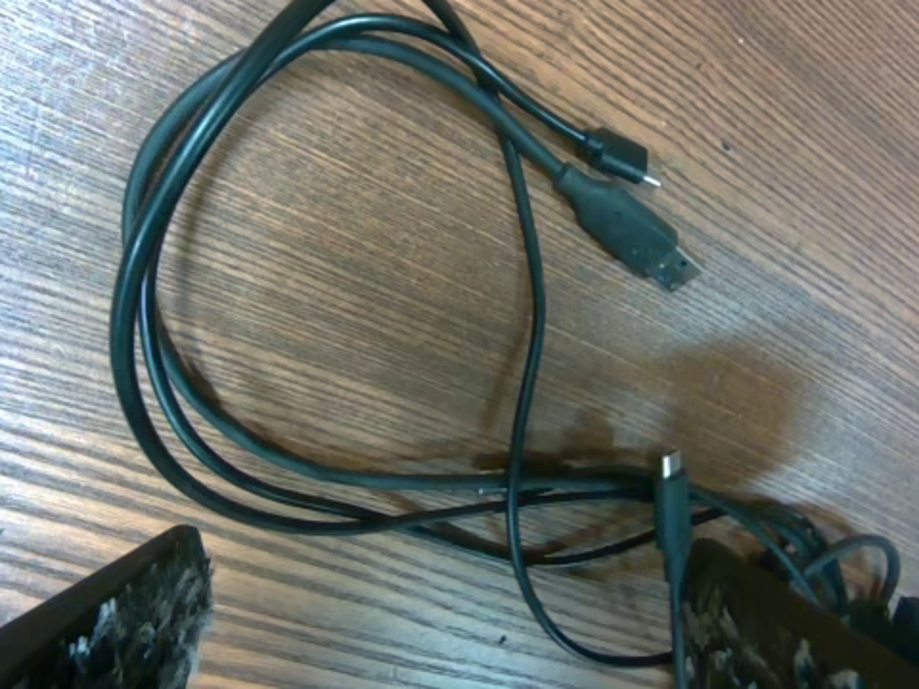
How far left/right must the TCP travel to sit in line with the small plug near (619,221) (cm)? Round it. Answer in JSON. Positive means right. Answer: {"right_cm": 5}
Would the hand remain short of the small plug near (619,221) following a 4 cm forward move along its axis? Answer in JSON. Answer: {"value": true}
